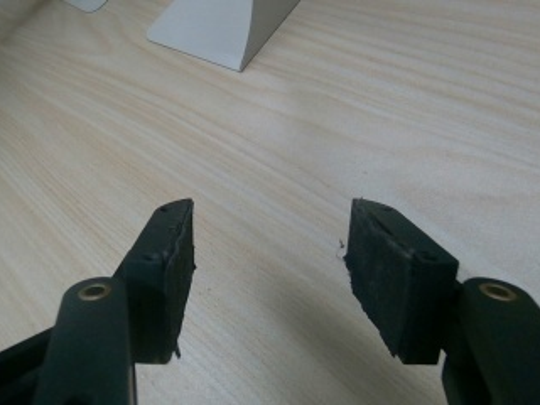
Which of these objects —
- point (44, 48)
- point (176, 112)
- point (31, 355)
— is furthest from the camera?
point (44, 48)

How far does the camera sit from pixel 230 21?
0.716 ft

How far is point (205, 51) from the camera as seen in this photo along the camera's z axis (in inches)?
8.34

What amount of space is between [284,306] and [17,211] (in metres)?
0.16

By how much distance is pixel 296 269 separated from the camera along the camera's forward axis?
14.8cm

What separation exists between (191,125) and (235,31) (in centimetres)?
6.7

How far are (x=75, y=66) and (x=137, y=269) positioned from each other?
8.84 inches

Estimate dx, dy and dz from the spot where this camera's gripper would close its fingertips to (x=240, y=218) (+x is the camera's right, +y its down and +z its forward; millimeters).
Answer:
(-12, 1, 50)

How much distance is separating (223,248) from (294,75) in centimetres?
9.8

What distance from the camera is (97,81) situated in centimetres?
22.4

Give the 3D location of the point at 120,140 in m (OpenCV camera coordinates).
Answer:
(-0.083, -0.034, 0.198)

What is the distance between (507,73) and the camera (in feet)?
0.55

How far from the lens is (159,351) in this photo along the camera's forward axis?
7.2 cm

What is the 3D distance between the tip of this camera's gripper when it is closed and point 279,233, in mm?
44

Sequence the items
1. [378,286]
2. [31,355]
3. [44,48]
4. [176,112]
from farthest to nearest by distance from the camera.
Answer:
[44,48] → [176,112] → [378,286] → [31,355]

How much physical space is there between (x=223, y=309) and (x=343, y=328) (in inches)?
1.83

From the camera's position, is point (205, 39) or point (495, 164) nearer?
point (495, 164)

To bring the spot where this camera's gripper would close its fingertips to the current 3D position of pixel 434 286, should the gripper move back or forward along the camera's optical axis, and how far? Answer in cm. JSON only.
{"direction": "back", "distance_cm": 4.1}

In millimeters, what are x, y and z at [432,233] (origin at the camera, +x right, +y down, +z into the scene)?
(61, 12, 144)

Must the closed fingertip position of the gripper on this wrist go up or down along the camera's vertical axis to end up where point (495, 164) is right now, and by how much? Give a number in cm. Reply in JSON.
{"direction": "up", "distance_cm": 2.1}

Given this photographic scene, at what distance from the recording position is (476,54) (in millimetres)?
173

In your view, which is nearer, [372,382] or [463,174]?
[372,382]

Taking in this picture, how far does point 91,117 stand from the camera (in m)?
0.21

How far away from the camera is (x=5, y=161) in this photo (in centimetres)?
21.2

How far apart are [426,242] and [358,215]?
0.81 inches

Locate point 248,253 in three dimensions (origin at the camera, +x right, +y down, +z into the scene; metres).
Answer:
(-0.009, 0.022, 0.154)
